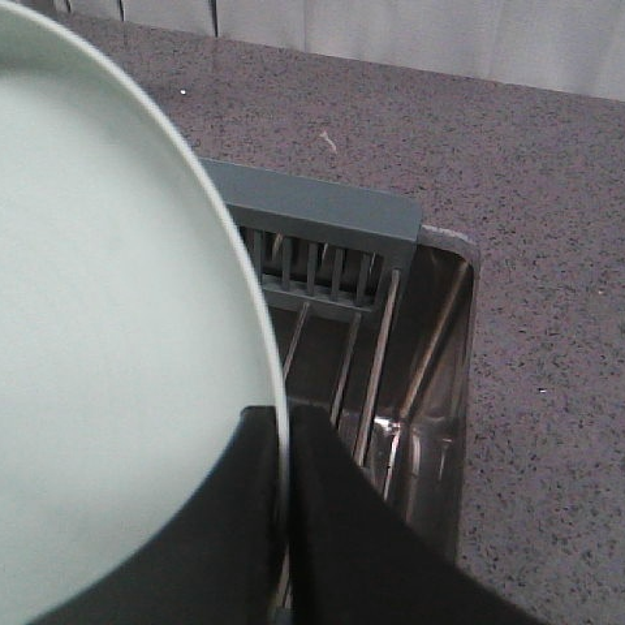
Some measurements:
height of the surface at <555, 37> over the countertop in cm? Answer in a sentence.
Its height is 3.8 cm.
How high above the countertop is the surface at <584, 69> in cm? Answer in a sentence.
It's 1.8 cm up.
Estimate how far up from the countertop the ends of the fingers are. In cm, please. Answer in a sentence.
I'd estimate 14.5 cm.
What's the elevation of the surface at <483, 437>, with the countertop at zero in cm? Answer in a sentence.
It's 0.0 cm up.
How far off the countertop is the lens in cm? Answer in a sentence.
It's 25.5 cm up.
